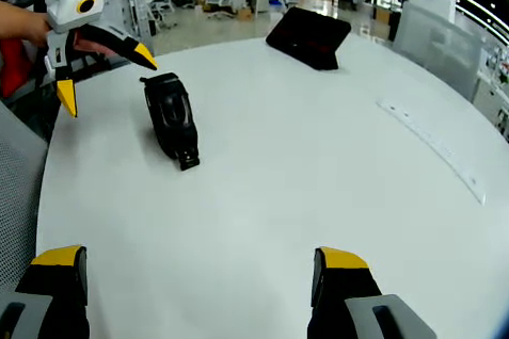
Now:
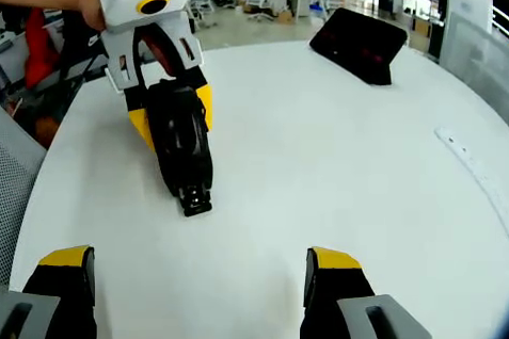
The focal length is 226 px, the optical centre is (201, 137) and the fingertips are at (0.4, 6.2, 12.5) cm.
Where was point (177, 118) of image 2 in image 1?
[170, 101]
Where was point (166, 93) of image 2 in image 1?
[160, 83]
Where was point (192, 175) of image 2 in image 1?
[184, 141]
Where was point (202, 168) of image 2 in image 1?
[190, 136]
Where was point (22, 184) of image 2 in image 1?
[31, 174]
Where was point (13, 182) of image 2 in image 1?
[21, 174]
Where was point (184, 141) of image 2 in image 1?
[177, 114]
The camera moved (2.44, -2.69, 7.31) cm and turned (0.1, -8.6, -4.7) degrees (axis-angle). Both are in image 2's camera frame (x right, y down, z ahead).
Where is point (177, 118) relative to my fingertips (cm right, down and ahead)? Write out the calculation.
In image 1: (170, 101)
Lens distortion: small
Without the rotation = (170, 101) rotated by (-0.1, 8.6, 4.7) degrees = (207, 101)
Shift in x = 207 - 177 = 30 px
Pixels from centre = 207 - 201 = 6 px
Depth = (focal length · move right - pixels from centre · move ahead) / shift = (226 · 2.44 - 6 · 7.31) / 30 = (551.44 - 43.86) / 30 = 507.58 / 30 = 16.9 cm
Right of the camera = (x - centre x) · depth / focal length = (177 - 201) · 16.9 / 226 = -1.8 cm
Down from the camera = (y - centre y) · depth / focal length = (118 - 137) · 16.9 / 226 = -1.4 cm
Offset = (right, down, depth) - fingertips = (-1.8, -1.4, 16.9) - (0.4, 6.2, 12.5) = (-2.2, -7.6, 4.4) cm
Is that point where the fingertips would close? no
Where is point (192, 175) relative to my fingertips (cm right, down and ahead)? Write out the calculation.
In image 1: (184, 141)
Lens distortion: small
Without the rotation = (184, 141) rotated by (-0.1, 8.6, 4.7) degrees = (218, 141)
Shift in y = 141 - 175 = -34 px
Pixels from centre = 141 - 137 = 4 px
Depth = (focal length · move down - pixels from centre · move ahead) / shift = (226 · (-2.69) - 4 · 7.31) / (-34) = (-607.94 - 29.24) / (-34) = -637.18 / (-34) = 18.7 cm
Right of the camera = (x - centre x) · depth / focal length = (192 - 201) · 18.7 / 226 = -0.7 cm
Down from the camera = (y - centre y) · depth / focal length = (175 - 137) · 18.7 / 226 = 3.1 cm
Offset = (right, down, depth) - fingertips = (-0.7, 3.1, 18.7) - (0.4, 6.2, 12.5) = (-1.1, -3.1, 6.2) cm
Is that point where the fingertips would close? no
